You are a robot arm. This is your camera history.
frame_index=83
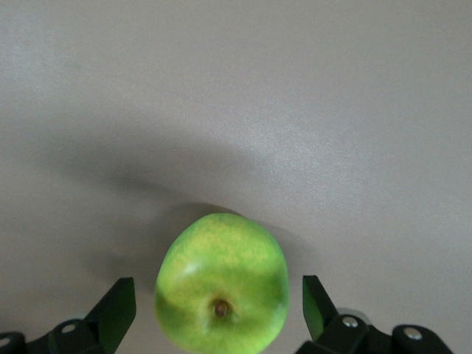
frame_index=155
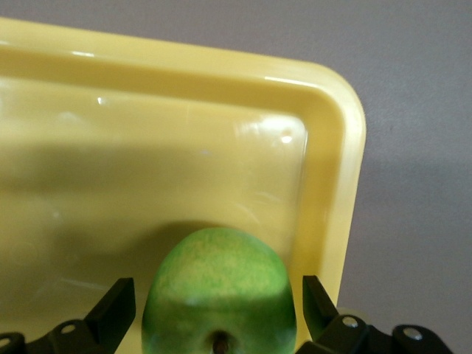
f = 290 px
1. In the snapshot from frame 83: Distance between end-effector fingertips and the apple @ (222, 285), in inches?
0.8 inches
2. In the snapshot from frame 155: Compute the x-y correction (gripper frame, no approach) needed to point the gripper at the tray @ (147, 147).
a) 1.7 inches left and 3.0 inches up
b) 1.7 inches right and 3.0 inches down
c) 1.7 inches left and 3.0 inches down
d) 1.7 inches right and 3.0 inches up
a
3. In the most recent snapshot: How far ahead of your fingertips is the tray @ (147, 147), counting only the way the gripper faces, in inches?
0.8 inches
